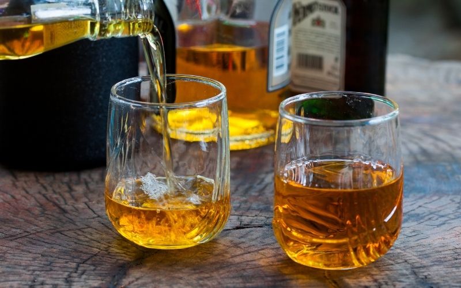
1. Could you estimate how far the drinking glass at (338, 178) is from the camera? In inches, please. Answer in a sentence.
The drinking glass at (338, 178) sits 28.3 in from the camera.
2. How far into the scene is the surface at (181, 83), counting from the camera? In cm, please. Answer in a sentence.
Seen from the camera, the surface at (181, 83) lies at a depth of 79.0 cm.
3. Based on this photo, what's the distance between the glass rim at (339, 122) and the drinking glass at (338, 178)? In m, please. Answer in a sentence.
distance from the glass rim at (339, 122) to the drinking glass at (338, 178) is roughly 0.036 m
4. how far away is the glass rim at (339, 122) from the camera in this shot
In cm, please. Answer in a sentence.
From where the picture was taken, the glass rim at (339, 122) is about 70.3 cm away.
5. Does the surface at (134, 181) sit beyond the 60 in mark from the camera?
No.
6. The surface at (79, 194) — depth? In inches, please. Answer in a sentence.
The depth of the surface at (79, 194) is 34.0 in.
